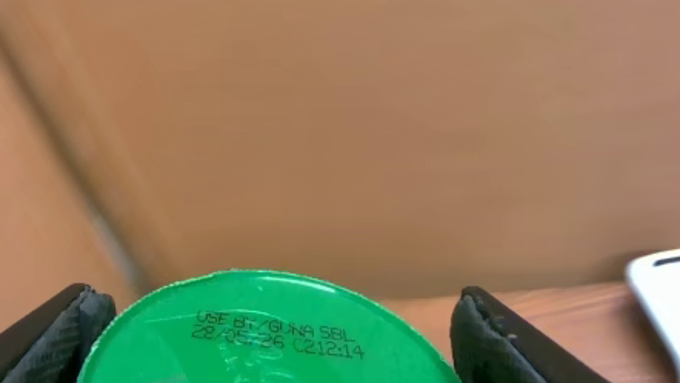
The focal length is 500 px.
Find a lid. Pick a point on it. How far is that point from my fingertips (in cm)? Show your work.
Where the fingertips would meet: pixel (277, 310), depth ≈ 9.5 cm
Lid: pixel (245, 339), depth ≈ 8.0 cm
Ahead = object depth - fingertip depth = 8.0 - 9.5 = -1.5 cm
Right of the fingertips ≈ -0.5 cm
Down from the fingertips ≈ -0.1 cm
Straight-line distance = sqrt(ahead^2 + right^2 + down^2) = sqrt((-1.5)^2 + (-0.5)^2 + (-0.1)^2) = 1.6 cm
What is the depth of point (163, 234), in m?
0.693
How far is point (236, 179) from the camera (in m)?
0.616
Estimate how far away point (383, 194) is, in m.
0.594
